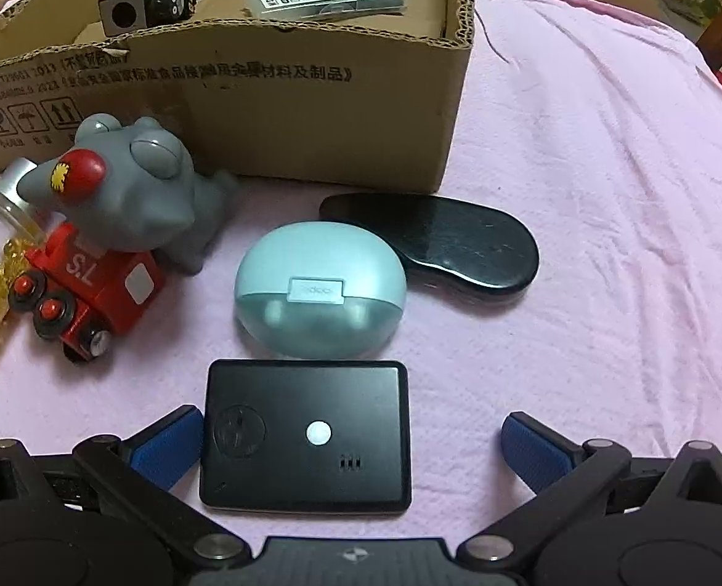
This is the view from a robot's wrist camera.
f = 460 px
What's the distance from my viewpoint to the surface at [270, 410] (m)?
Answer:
I'd say 0.142 meters.
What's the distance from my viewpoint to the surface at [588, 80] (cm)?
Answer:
Roughly 23.9 centimeters from the viewpoint.
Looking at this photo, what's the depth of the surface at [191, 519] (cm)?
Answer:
Its depth is about 6.1 centimeters.
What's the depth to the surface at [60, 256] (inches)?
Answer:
Approximately 5.7 inches.
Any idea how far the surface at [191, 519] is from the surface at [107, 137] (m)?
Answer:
approx 0.112 meters
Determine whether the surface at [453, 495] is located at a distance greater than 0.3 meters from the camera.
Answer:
nope
